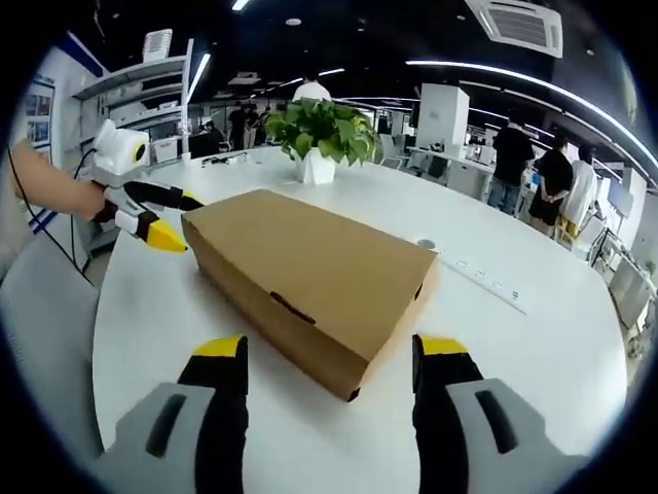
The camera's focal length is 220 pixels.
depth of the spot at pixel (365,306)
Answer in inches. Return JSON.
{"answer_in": 5.5}

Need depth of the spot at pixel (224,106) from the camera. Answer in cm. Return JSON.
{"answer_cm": 511.0}

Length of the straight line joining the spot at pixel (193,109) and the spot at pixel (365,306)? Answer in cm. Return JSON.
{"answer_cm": 735.5}

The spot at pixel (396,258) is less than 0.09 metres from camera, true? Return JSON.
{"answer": false}

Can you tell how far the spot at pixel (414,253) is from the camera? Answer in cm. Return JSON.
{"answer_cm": 20.3}

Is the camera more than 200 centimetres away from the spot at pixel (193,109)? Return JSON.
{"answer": true}

